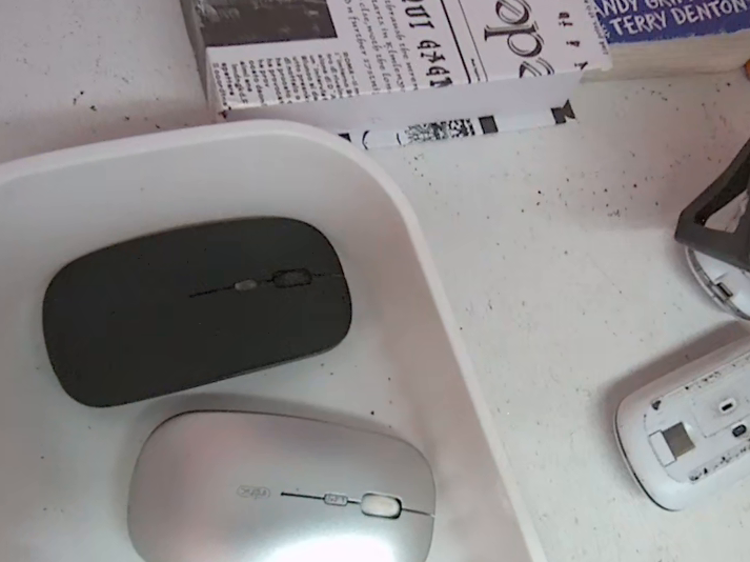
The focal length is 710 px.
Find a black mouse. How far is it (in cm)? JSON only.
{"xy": [178, 309], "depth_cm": 26.6}
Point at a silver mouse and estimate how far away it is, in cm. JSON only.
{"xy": [262, 494], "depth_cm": 25.3}
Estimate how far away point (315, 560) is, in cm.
25.6
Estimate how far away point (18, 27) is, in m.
0.295
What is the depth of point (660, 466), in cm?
31.2
